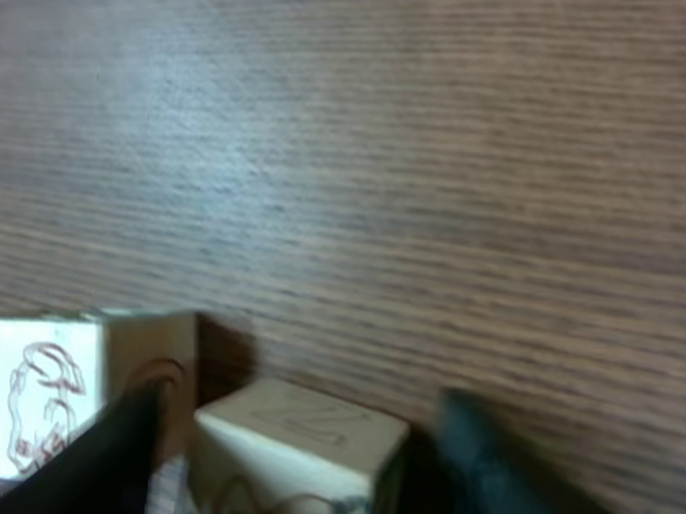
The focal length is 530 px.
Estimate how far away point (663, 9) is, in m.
0.09
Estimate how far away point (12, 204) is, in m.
0.15
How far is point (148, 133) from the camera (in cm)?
13.1
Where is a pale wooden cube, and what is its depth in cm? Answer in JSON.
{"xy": [296, 450], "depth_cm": 7.9}
